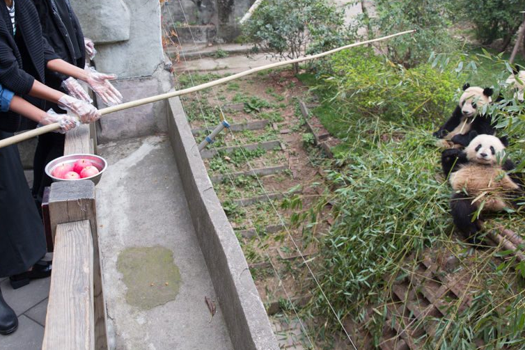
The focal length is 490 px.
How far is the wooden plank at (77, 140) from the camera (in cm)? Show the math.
Edges: (65, 137), (95, 137)
True size ~ 15.9 cm
Apparent size = 95 - 65 = 30 px
Depth = focal length * true size / apparent size = 490 * 15.9 / 30 = 259.7 cm
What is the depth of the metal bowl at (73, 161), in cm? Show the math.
Edges: (45, 165), (104, 170)
True size ~ 28.9 cm
Apparent size = sqrt((104 - 45)**2 + (170 - 165)**2) = 59 px
Depth = focal length * true size / apparent size = 490 * 28.9 / 59 = 240.0 cm
